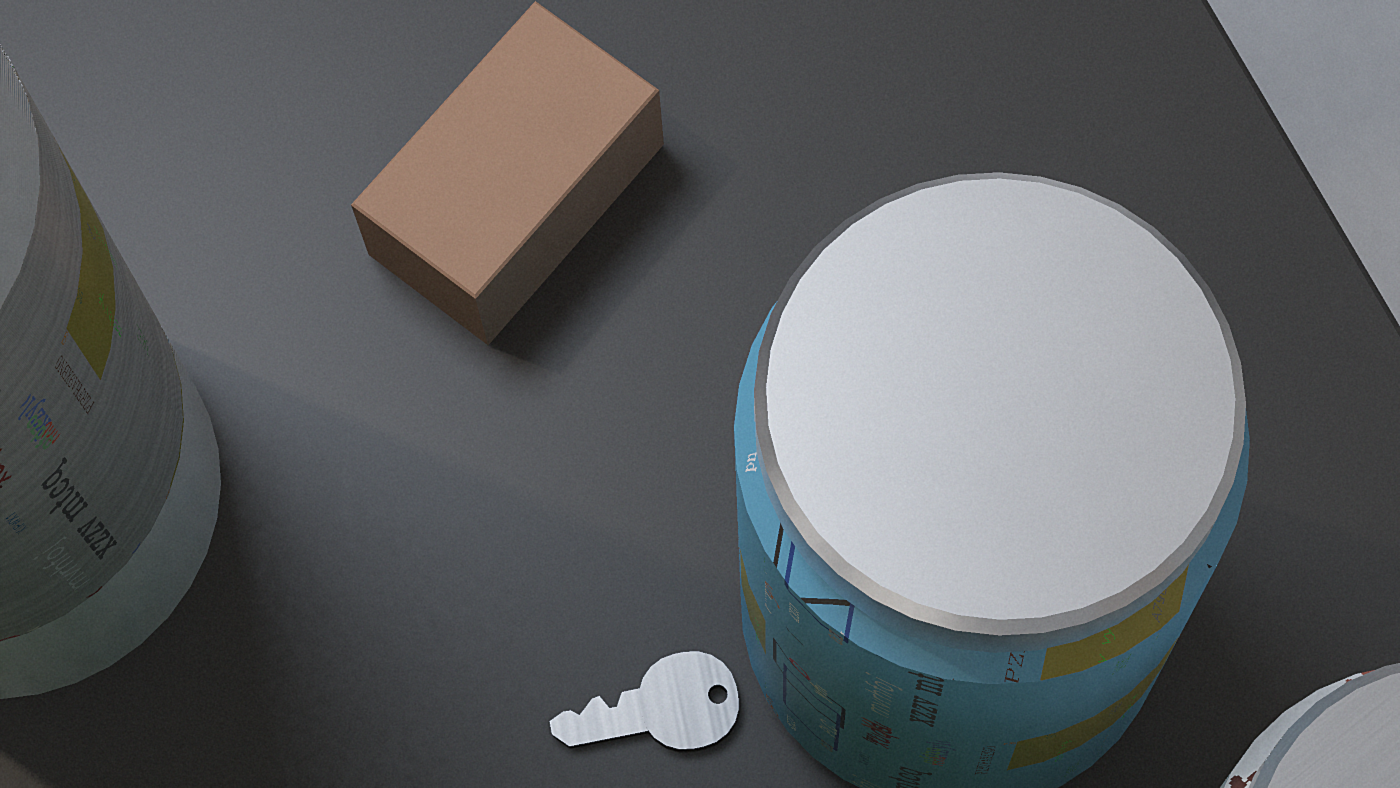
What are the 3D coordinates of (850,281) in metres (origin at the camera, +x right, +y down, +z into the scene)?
(0.025, -0.018, 0.462)

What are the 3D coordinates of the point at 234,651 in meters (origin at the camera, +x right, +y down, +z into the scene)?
(-0.095, 0.053, 0.579)

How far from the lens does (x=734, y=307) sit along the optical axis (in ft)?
1.975

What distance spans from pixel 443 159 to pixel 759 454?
0.494 feet

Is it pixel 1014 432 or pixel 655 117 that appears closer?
pixel 1014 432

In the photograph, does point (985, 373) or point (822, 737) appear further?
point (822, 737)

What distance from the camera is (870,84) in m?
0.619

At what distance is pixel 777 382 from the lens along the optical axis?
1.497ft

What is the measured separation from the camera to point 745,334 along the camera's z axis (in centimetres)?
60.0

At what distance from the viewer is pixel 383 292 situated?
605mm

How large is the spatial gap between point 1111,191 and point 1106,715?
5.56 inches

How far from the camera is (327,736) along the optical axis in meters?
0.573

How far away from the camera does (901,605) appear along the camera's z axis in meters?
0.445

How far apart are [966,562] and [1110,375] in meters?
0.039

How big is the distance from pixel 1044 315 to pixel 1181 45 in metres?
0.180

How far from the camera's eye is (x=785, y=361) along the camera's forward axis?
0.457m

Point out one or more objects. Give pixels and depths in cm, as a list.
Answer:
- jar (981, 481): 45.0 cm

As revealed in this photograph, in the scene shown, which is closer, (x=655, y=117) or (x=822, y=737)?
(x=822, y=737)
